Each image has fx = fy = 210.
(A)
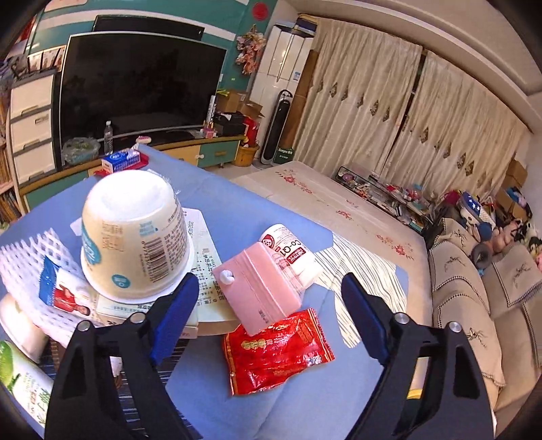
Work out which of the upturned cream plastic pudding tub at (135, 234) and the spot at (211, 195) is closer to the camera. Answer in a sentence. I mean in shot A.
Pretty sure it's the upturned cream plastic pudding tub at (135, 234).

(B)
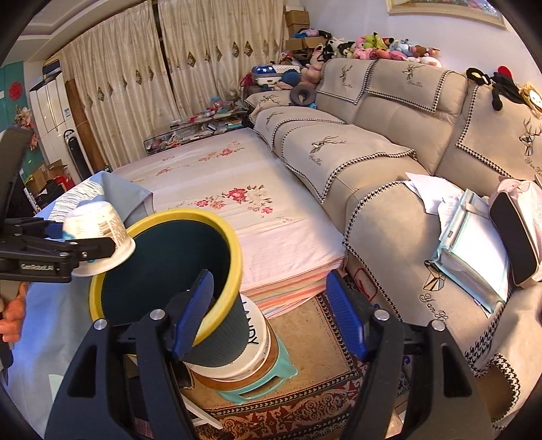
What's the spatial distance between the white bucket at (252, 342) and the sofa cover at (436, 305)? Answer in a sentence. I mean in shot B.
The distance is about 44.4 centimetres.

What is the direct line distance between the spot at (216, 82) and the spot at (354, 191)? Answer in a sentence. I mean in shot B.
It's about 243.0 centimetres.

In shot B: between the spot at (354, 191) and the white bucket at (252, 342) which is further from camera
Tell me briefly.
The spot at (354, 191), by depth.

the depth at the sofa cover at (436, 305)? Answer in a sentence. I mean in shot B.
I'd say 35.2 centimetres.

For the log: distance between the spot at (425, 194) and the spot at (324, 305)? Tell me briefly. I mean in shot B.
~60.7 centimetres

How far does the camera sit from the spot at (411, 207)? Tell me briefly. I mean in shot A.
Somewhere near 189.6 centimetres.

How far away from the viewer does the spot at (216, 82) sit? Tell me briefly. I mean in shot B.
Roughly 216.5 centimetres from the viewpoint.

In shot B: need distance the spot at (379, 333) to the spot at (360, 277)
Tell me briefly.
79.9 centimetres or so.

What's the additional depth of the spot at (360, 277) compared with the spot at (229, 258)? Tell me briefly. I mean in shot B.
52.6 centimetres more distance.

